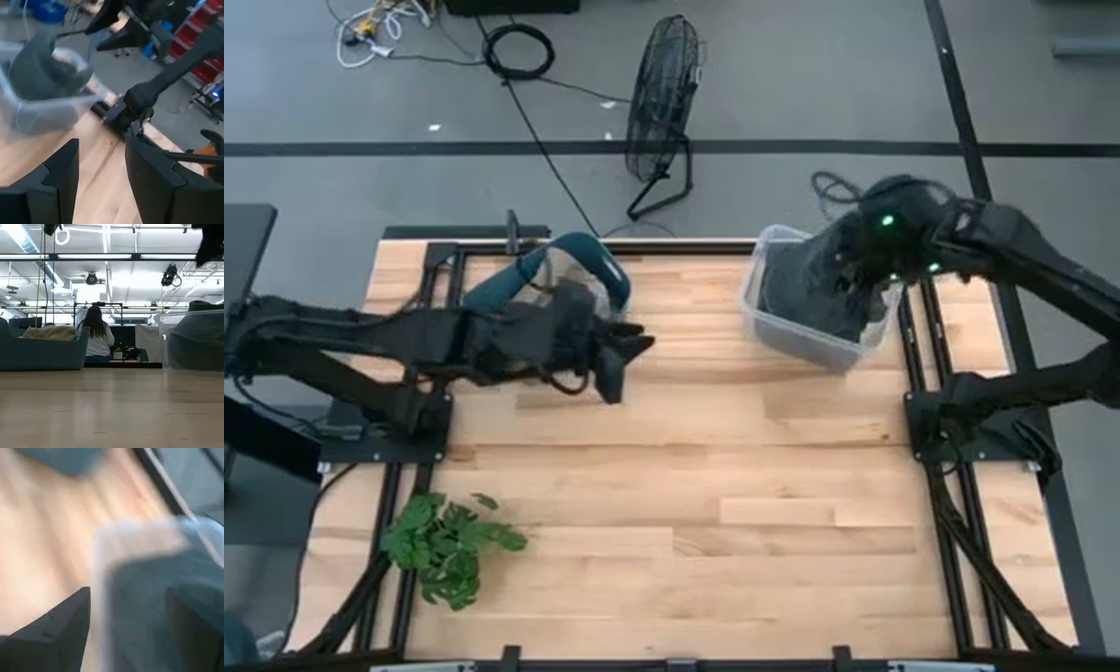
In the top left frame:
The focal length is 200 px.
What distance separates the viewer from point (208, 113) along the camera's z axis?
395.8 centimetres

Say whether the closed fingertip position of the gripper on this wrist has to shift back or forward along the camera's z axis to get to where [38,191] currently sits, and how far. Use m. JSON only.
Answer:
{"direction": "back", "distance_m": 0.068}

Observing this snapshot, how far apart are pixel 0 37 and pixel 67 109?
2.171 metres

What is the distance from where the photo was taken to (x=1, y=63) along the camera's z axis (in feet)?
1.372

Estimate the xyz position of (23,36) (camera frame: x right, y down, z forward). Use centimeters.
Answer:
(-108.2, -93.2, 235.9)

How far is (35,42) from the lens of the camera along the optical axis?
0.411 m

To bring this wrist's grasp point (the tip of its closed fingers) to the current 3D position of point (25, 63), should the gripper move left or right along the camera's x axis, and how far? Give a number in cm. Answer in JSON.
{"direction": "left", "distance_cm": 17.8}

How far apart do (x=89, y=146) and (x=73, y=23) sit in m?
3.100

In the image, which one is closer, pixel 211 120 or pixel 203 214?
pixel 203 214

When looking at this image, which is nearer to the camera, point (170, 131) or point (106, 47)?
point (106, 47)

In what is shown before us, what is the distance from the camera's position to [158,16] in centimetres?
34.4

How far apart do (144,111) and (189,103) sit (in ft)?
11.379

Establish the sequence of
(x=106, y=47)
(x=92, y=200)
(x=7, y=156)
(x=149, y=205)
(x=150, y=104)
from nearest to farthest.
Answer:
(x=149, y=205) → (x=106, y=47) → (x=7, y=156) → (x=92, y=200) → (x=150, y=104)

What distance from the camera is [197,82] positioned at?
4.074 metres

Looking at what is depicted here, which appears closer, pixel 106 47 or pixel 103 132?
pixel 106 47

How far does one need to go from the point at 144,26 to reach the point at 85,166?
0.347m

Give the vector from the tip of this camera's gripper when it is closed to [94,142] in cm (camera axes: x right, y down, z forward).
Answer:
(-4.8, 6.8, 47.6)

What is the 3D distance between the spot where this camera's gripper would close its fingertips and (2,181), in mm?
352

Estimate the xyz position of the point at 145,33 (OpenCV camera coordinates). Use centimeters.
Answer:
(5.4, -12.7, 33.7)

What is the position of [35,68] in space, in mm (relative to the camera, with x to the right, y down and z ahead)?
(-160, -91, 407)

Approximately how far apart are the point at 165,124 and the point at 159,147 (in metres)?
2.186

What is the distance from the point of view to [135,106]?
59.6cm

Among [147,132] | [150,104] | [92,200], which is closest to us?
[92,200]

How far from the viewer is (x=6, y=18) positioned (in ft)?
7.957

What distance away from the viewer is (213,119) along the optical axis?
3.893 metres

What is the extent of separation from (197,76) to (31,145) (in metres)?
4.119

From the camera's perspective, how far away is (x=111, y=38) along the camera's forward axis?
13.24 inches
